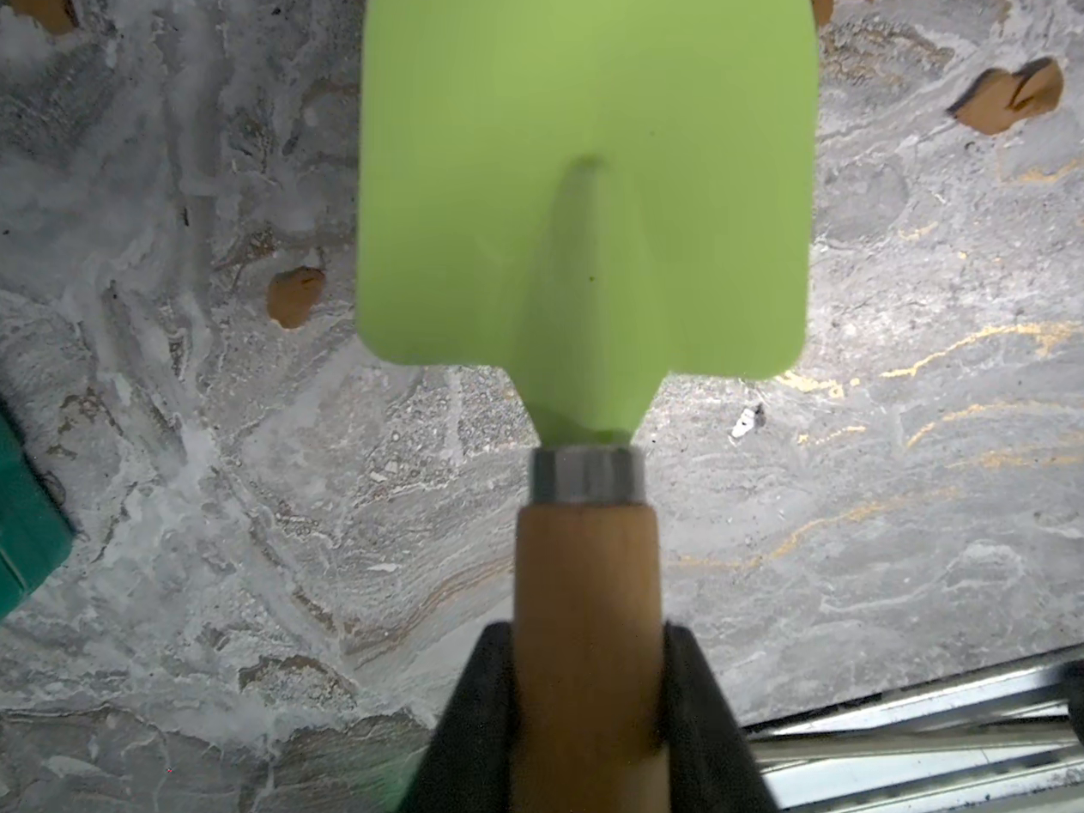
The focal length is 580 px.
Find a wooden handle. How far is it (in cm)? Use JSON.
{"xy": [590, 756], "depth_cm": 6.9}
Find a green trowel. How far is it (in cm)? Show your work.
Location: (590, 101)
Opposite edges: (383, 357), (788, 366)
Size in the image = √((788 − 383)² + (366 − 357)²) = 405 px
Physical size ≈ 6.5 cm
Distance from the camera = focal length × physical size ÷ size in the image = 580 × 6.5 ÷ 405 = 9.3 cm
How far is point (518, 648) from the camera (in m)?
0.079
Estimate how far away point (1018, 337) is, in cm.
17.7
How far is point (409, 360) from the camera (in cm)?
9.0
